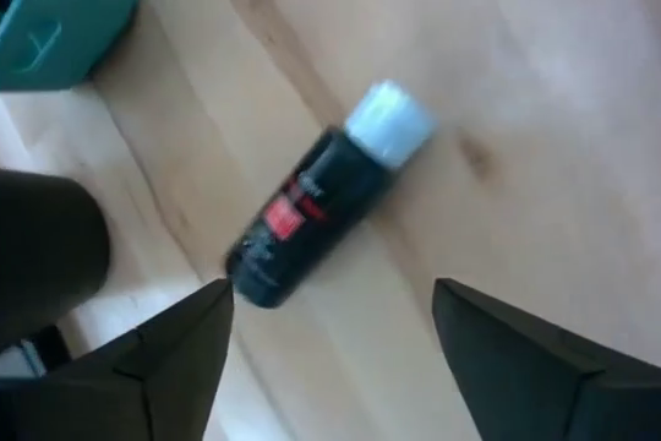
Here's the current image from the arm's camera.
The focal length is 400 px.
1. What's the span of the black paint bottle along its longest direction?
3.8 in.
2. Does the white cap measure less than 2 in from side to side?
Yes.
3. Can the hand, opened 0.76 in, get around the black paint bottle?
No.
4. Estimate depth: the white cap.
5.2 in.
